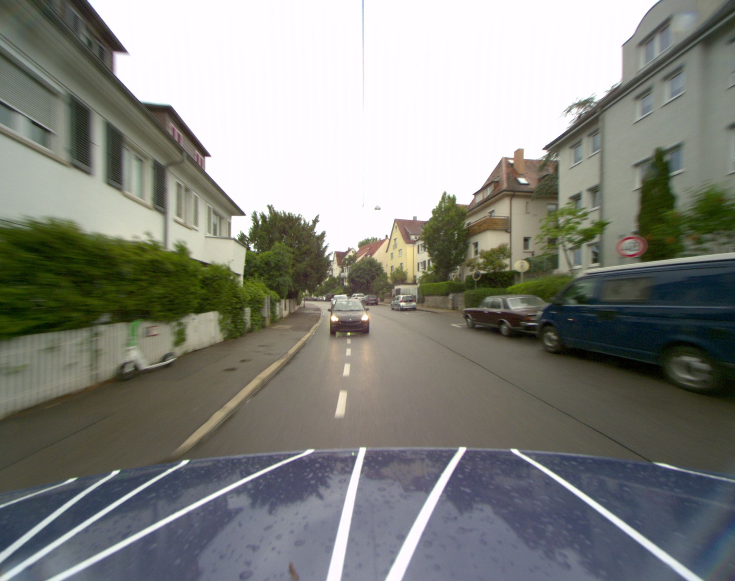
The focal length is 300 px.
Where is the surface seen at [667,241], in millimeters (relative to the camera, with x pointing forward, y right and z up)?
(8150, 8117, 1314)

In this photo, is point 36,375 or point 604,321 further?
point 604,321

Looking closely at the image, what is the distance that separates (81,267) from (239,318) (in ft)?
20.3

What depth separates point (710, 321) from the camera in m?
4.09

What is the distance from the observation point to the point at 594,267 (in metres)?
15.0

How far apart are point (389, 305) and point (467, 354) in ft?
94.3

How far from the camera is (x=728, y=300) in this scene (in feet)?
13.0

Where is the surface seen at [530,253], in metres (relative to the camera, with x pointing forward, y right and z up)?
(25.84, 14.07, 3.11)

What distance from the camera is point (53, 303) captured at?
4076 mm

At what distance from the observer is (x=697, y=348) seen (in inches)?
166

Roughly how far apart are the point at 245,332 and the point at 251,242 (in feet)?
55.0

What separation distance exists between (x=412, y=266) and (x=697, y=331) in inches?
2079

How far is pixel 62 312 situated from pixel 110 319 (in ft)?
3.19

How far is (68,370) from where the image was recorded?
4419 mm

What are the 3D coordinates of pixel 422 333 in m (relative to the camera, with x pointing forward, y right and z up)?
(12.48, 2.33, -1.84)

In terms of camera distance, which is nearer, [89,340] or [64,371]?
[64,371]

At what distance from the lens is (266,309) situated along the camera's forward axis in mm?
13360

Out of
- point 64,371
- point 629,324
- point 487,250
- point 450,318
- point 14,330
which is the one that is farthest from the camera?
point 487,250

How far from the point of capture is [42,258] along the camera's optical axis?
394cm

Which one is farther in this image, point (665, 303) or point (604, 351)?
point (604, 351)

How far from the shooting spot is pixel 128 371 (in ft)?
17.1

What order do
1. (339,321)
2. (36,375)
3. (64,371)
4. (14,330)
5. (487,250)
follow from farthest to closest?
1. (487,250)
2. (339,321)
3. (64,371)
4. (36,375)
5. (14,330)

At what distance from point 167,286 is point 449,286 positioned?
71.8 ft
